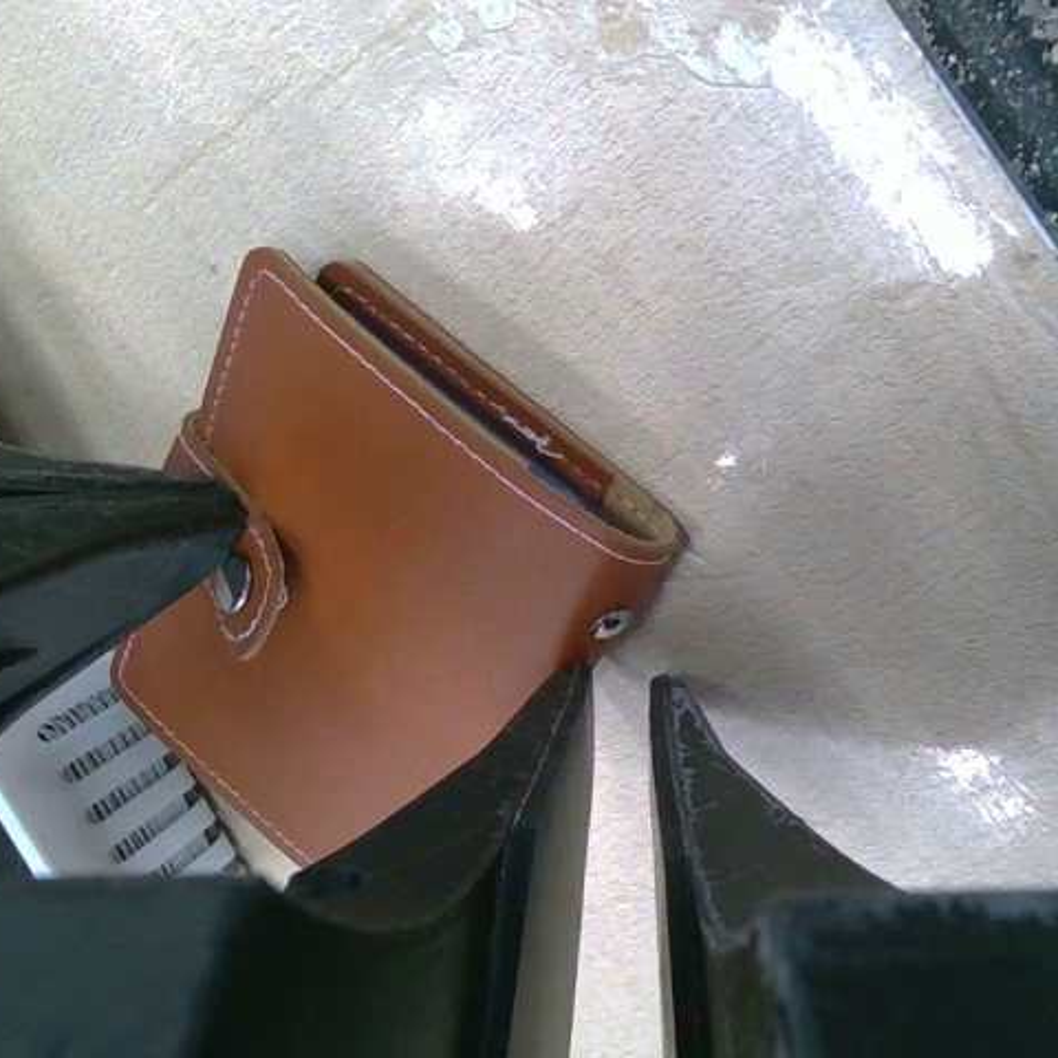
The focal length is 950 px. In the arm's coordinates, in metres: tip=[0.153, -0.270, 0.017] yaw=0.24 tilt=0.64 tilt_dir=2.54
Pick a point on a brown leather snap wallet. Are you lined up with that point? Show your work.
Brown leather snap wallet: at (450, 560)
Spot straight below the gripper: (643, 668)
Error right in the image ≈ -0.025 m
Error up in the image ≈ 0.020 m
Image right, in the arm's axes = (cos(yaw), sin(yaw)) = (cos(0.24), sin(0.24)) = (0.971, 0.238)
Image up, in the arm's axes = (-sin(yaw), cos(yaw)) = (-0.238, 0.971)
Move = error right × image right + error up × image up = -0.025 × (0.971, 0.238) + 0.020 × (-0.238, 0.971) = (-0.029, 0.013) m
Goal = tip + move = (0.153, -0.270) + (-0.029, 0.013) = (0.124, -0.257) m
Distance to move = √((-0.029)² + 0.013²) = 0.032 m
Lined up (within 0.02 m)? 0.032 ≥ 0.02, so no
